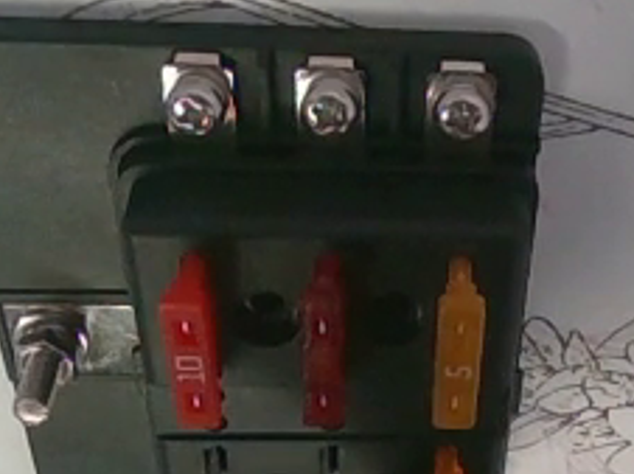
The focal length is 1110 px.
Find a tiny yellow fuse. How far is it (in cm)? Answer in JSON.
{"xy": [461, 307], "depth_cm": 12.3}
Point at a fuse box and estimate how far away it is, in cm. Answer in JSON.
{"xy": [256, 231], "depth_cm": 12.4}
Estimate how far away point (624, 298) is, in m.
0.157
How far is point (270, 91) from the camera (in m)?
0.127
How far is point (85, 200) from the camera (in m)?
0.135
